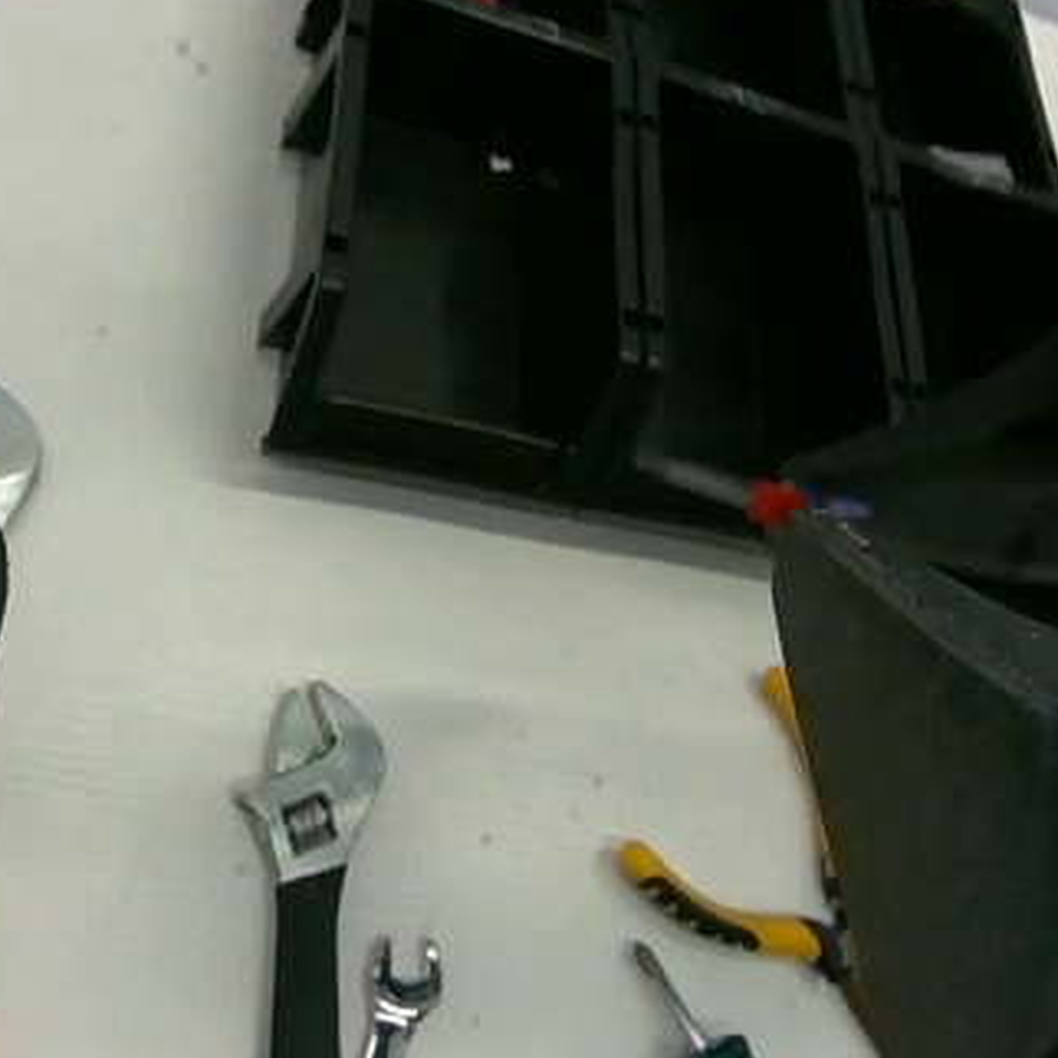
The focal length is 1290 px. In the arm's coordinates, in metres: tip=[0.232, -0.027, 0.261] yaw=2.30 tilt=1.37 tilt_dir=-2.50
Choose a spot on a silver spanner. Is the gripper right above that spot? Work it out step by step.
Silver spanner: at (402, 1003)
Spot straight below the gripper: (45, 839)
Offset right in the picture ≈ 0.114 m
Offset up in the picture ≈ -0.044 m
Picture right, in the arm's axes = (cos(yaw), sin(yaw)) = (cos(2.30), sin(2.30)) = (-0.666, 0.746)
Picture up, in the arm's axes = (-sin(yaw), cos(yaw)) = (-0.746, -0.666)
Move = offset right × picture right + offset up × picture up = 0.114 × (-0.666, 0.746) + (-0.044) × (-0.746, -0.666) = (-0.043, 0.114) m
New position = tip + move = (0.232, -0.027) + (-0.043, 0.114) = (0.189, 0.087) m
Distance to move = √((-0.043)² + 0.114²) = 0.122 m
Lined up (within 0.02 m)? 0.122 ≥ 0.02, so no
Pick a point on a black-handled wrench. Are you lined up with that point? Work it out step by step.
Black-handled wrench: at (307, 806)
Spot straight below the gripper: (45, 839)
Offset right in the picture ≈ 0.079 m
Offset up in the picture ≈ 0.013 m
Picture right, in the arm's axes = (cos(yaw), sin(yaw)) = (cos(2.30), sin(2.30)) = (-0.666, 0.746)
Picture up, in the arm's axes = (-sin(yaw), cos(yaw)) = (-0.746, -0.666)
Move = offset right × picture right + offset up × picture up = 0.079 × (-0.666, 0.746) + 0.013 × (-0.746, -0.666) = (-0.062, 0.050) m
New position = tip + move = (0.232, -0.027) + (-0.062, 0.050) = (0.170, 0.023) m
Distance to move = √((-0.062)² + 0.050²) = 0.080 m
Lined up (within 0.02 m)? 0.080 ≥ 0.02, so no
